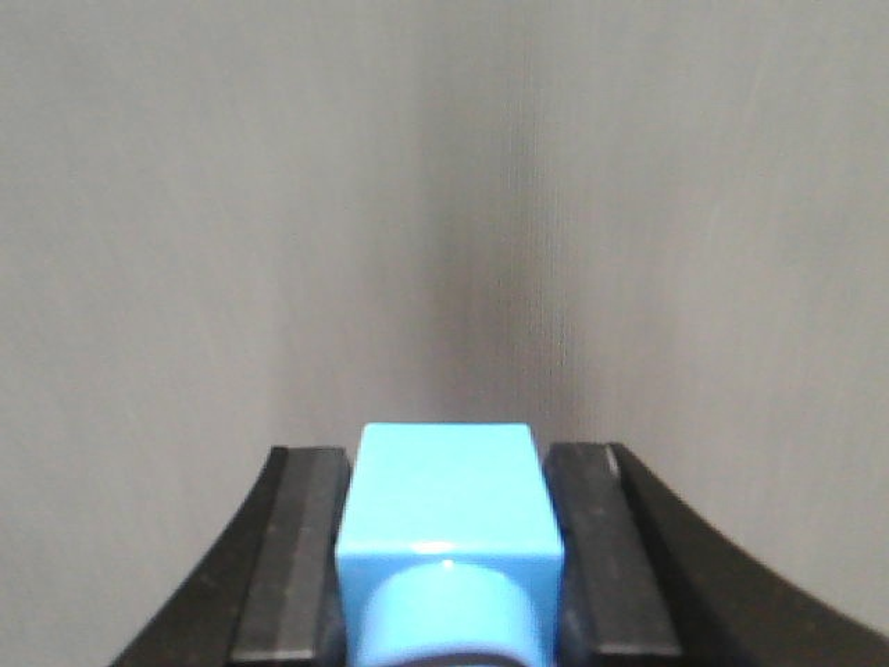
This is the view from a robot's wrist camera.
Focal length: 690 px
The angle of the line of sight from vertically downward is 8°.
